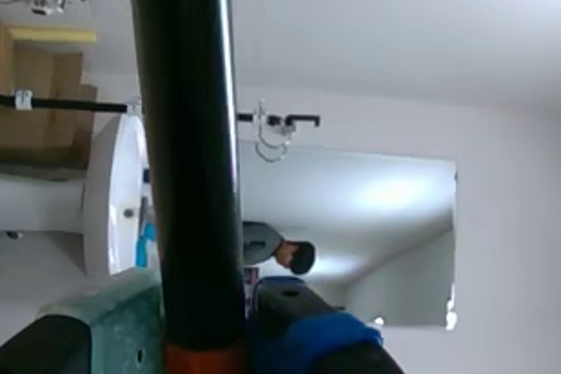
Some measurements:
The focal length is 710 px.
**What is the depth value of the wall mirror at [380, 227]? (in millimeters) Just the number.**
2489

